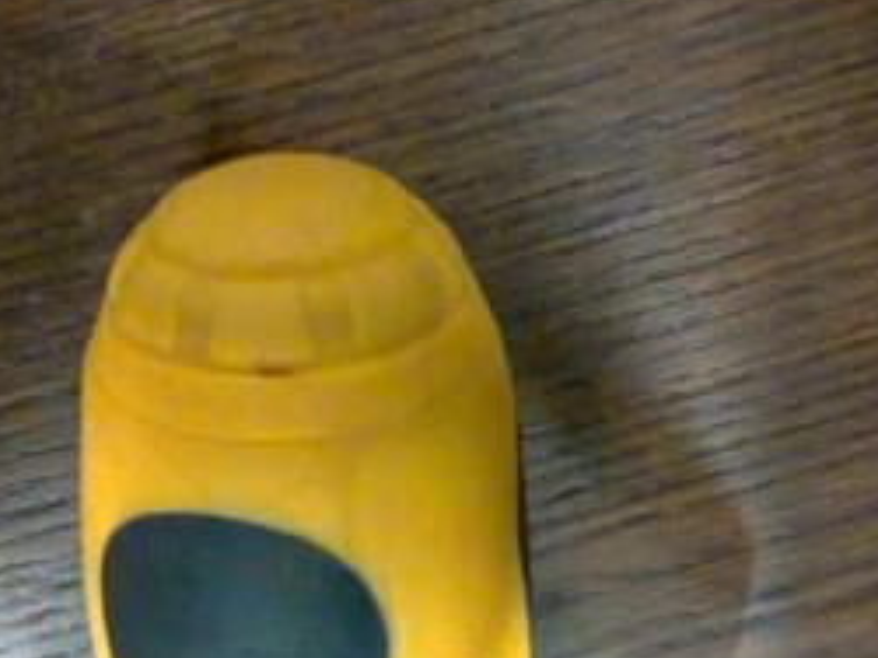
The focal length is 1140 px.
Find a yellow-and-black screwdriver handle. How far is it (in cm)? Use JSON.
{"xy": [302, 516], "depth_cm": 6.2}
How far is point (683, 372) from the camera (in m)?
0.093
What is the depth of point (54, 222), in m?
0.085
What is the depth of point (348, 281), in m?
0.061
